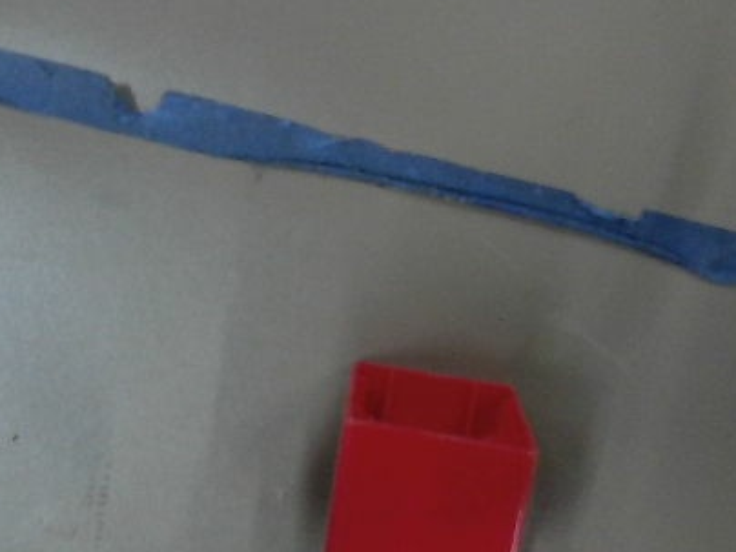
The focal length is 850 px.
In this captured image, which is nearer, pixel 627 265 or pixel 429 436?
pixel 429 436

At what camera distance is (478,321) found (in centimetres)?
16.1

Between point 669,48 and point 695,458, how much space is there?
78 millimetres

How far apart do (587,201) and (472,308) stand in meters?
0.029

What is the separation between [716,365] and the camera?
16.1 centimetres

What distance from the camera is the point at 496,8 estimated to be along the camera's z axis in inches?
5.91

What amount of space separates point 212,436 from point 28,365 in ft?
0.126

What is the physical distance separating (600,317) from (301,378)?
5.8cm

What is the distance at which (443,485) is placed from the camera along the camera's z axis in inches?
5.31

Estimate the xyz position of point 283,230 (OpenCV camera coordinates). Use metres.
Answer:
(-0.016, -0.009, 0.159)

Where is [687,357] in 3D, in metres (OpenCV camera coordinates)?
(0.061, 0.016, 0.160)

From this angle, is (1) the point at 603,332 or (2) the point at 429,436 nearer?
(2) the point at 429,436

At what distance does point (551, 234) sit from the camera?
15.7 centimetres

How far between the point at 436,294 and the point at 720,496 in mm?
70

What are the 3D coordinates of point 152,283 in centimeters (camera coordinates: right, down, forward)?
(-4.1, 0.1, 16.2)

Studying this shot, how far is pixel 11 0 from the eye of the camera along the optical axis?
153 mm

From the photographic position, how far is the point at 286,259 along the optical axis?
16.0 centimetres

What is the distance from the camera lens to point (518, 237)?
0.517 feet

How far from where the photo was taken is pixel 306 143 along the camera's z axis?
156 mm

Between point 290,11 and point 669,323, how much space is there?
91 millimetres

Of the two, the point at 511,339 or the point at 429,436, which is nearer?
the point at 429,436
